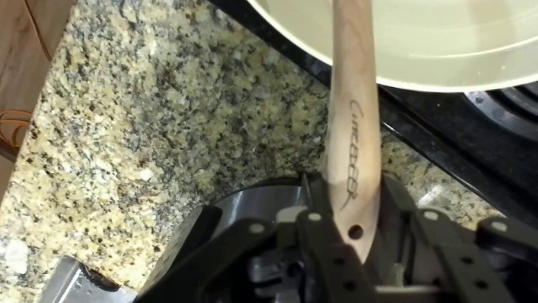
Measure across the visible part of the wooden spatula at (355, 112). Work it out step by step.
True size: about 2.0 cm
Endpoints: (329, 112), (378, 112)
Size in the image = 378 - 329 = 49 px
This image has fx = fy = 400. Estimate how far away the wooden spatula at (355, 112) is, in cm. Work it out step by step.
Distance from the camera = focal length * true size / size in the image = 400 * 2.0 / 49 = 16.3 cm
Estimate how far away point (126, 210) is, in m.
0.47
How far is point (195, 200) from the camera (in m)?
0.44
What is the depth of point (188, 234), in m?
0.32
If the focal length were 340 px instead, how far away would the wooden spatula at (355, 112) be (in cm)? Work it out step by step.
Distance from the camera = focal length * true size / size in the image = 340 * 2.0 / 49 = 13.9 cm
